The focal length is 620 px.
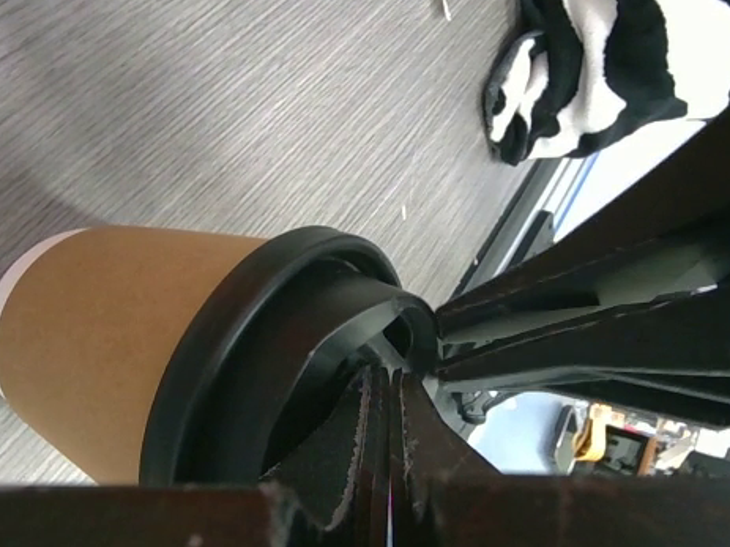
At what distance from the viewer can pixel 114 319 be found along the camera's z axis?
0.134 m

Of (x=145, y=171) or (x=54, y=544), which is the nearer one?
(x=54, y=544)

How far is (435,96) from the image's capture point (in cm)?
35.3

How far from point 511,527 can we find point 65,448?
0.142 m

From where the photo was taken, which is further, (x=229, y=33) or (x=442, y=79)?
(x=442, y=79)

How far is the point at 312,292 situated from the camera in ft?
0.431

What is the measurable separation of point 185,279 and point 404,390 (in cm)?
5.1

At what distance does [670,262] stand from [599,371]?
0.092ft

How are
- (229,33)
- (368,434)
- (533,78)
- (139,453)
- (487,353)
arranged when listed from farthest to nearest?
(533,78) → (229,33) → (487,353) → (139,453) → (368,434)

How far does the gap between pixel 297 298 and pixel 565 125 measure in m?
0.388

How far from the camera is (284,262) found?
4.98 inches

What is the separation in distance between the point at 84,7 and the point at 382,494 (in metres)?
0.165

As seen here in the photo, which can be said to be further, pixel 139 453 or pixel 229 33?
pixel 229 33

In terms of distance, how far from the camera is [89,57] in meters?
0.181

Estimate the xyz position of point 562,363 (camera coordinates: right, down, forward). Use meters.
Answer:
(0.043, 0.020, 0.132)

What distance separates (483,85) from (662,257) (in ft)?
0.975

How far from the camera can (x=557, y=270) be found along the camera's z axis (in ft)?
0.450

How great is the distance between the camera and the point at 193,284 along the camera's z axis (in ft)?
0.420

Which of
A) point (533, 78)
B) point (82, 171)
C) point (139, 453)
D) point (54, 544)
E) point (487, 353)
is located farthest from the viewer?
point (533, 78)

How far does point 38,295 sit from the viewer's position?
0.156 m

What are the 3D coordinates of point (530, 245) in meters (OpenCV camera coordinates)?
(0.143, -0.024, 0.527)

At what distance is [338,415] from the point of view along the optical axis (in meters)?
0.106

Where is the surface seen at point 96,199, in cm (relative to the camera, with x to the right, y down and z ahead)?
(-8.1, -2.2, 19.2)
